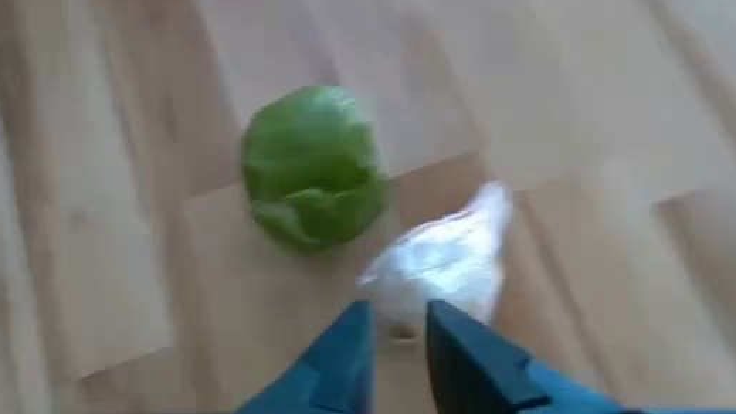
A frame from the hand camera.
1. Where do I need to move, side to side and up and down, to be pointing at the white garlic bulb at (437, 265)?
1.1 centimeters to the right, then 0.2 centimeters up
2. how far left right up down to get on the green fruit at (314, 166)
2.4 centimeters to the left, then 3.0 centimeters up
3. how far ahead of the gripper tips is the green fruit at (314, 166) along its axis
About 3.3 centimeters
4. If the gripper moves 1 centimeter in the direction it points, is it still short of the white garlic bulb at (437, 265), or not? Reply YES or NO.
YES
